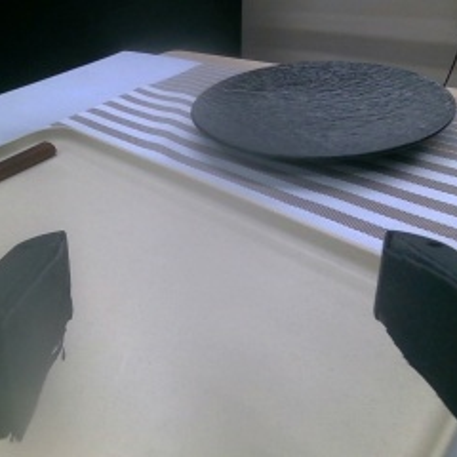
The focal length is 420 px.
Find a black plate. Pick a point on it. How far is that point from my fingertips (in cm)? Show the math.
Where the fingertips would meet: at (218, 252), depth ≈ 11.2 cm
Black plate: at (309, 109), depth ≈ 36.6 cm
Ahead = object depth − fingertip depth = 36.6 − 11.2 = 25.4 cm
Right of the fingertips ≈ 10.1 cm
Down from the fingertips ≈ -11.2 cm
Straight-line distance = √(ahead² + right² + down²) = √(25.4² + 10.1² + (-11.2)²) = 29.5 cm
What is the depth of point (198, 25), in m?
1.171
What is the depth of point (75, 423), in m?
0.161
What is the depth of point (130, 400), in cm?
16.6
